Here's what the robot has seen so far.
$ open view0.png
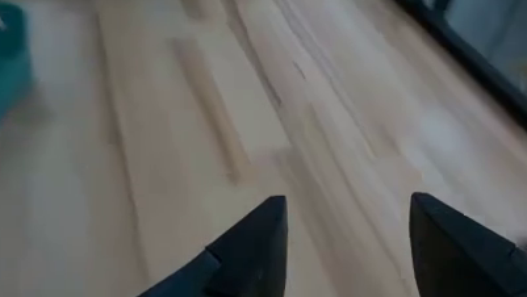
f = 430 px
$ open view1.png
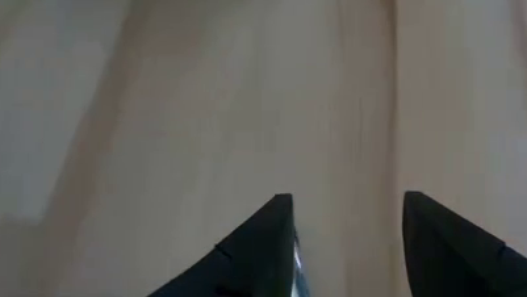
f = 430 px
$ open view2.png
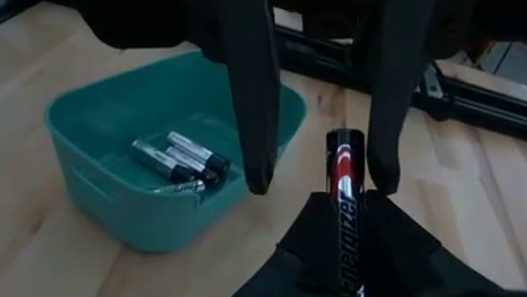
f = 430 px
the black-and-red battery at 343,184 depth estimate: 102 mm
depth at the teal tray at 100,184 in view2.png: 223 mm
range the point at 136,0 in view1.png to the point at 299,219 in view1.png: 136 mm
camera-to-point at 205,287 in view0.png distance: 63 mm
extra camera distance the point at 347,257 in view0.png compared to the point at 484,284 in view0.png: 238 mm
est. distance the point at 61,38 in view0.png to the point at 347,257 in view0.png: 343 mm
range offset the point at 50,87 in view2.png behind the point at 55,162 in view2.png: 60 mm
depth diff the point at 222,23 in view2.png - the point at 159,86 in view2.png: -201 mm
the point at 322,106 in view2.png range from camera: 426 mm
